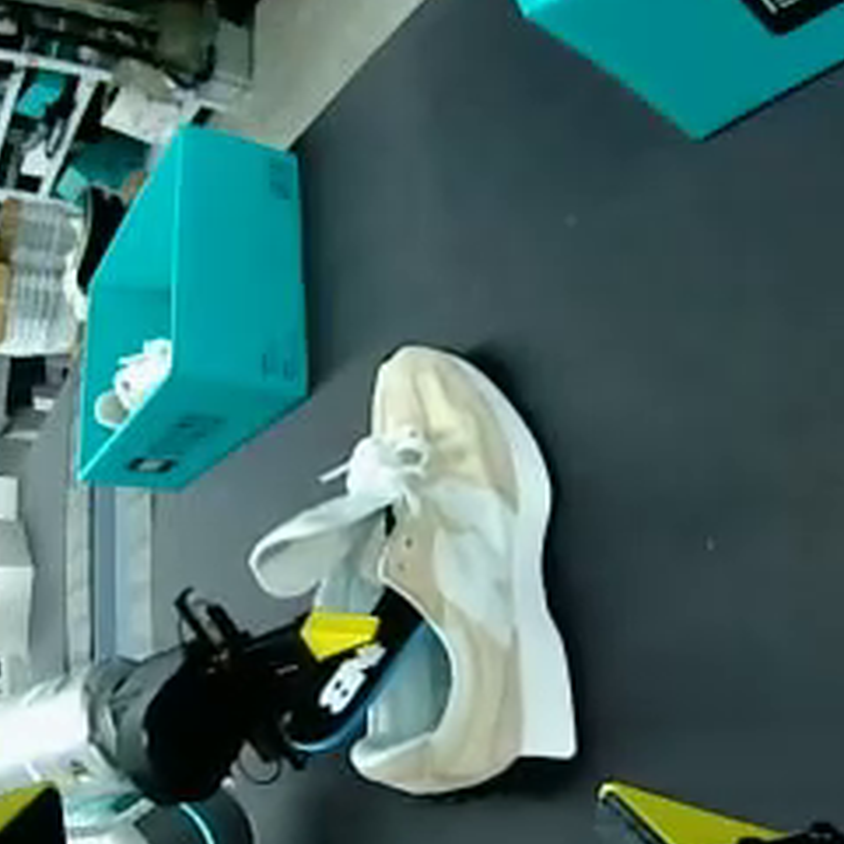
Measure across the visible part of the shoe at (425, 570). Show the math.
Actual size: about 15.9 cm
Edges: (269, 588), (540, 558)
Apparent size = sqrt((540 - 269)^2 + (588 - 558)^2) = 273 px
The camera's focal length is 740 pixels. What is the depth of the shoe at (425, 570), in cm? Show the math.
Depth = focal length * actual size / apparent size = 740 * 15.9 / 273 = 43.1 cm
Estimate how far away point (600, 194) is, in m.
0.397
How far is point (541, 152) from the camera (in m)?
0.441
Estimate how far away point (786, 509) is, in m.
0.298
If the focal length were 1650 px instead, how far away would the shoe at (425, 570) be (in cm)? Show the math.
Depth = focal length * actual size / apparent size = 1650 * 15.9 / 273 = 96.1 cm
